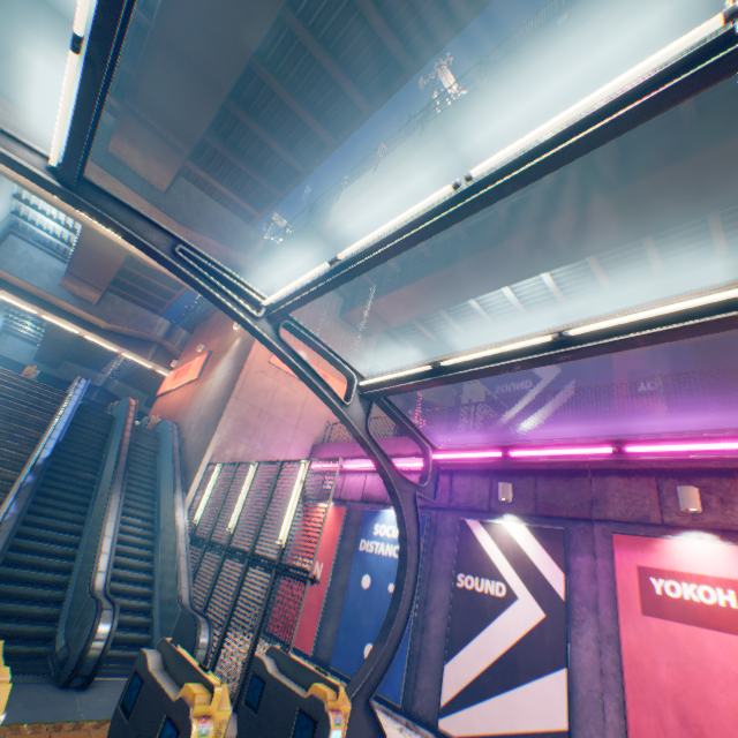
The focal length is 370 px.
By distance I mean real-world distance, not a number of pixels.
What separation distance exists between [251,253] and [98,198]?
1145 centimetres

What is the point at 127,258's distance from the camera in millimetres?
20766

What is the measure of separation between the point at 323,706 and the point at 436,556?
5.61 metres

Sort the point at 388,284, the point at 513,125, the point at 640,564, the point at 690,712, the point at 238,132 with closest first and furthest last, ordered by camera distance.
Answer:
1. the point at 690,712
2. the point at 640,564
3. the point at 513,125
4. the point at 238,132
5. the point at 388,284

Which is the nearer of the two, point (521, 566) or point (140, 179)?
point (521, 566)

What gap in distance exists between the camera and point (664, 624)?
20.7ft

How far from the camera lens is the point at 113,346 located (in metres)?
26.2

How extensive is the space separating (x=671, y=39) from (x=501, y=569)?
1316 cm

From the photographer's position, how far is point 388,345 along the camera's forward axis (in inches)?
880

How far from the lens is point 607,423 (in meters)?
8.61

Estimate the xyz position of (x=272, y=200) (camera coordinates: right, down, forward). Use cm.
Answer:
(-416, -730, 1595)

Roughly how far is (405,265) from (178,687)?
52.0 feet

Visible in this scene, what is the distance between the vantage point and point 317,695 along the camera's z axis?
16.6ft

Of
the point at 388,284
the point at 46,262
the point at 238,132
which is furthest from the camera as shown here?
the point at 46,262

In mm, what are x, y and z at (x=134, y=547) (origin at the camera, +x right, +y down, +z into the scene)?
(-6717, 5100, 10562)

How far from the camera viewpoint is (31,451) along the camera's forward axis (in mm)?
10875

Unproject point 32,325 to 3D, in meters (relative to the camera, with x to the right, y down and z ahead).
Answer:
(-31.48, -4.05, 34.56)

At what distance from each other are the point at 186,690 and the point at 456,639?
256 inches

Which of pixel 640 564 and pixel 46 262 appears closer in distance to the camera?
pixel 640 564

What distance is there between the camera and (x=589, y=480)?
829cm

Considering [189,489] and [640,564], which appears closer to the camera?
[640,564]

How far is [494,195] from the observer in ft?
13.5

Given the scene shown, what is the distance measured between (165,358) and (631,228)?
2889 centimetres
